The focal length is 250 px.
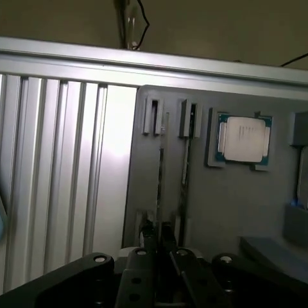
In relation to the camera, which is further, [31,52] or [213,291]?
[31,52]

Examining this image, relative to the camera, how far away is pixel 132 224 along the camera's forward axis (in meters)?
0.250

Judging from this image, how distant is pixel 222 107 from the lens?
25.4 cm

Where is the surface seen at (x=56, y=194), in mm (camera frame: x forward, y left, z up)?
(249, 99, -41)

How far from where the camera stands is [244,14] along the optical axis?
1.159 m

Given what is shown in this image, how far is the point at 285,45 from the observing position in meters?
1.181

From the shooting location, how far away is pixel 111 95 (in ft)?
0.828

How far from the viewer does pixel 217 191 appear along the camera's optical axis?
258mm

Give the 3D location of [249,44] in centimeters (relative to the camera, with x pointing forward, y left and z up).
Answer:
(116.3, -42.5, 49.0)

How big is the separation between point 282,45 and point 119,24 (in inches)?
37.19

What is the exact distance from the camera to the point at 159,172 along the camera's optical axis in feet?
0.820

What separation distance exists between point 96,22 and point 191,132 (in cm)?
104.6

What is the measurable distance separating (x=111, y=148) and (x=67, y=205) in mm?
72

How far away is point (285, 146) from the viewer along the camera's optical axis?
26.5cm

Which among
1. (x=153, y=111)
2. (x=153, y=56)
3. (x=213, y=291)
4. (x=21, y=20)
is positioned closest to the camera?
(x=213, y=291)

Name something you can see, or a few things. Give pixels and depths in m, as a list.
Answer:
- square processor chip [244, 139]: 0.247 m
- thin strip [161, 166]: 0.251 m

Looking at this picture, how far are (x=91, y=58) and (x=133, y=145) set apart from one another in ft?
0.319

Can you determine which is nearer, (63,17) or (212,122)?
(212,122)
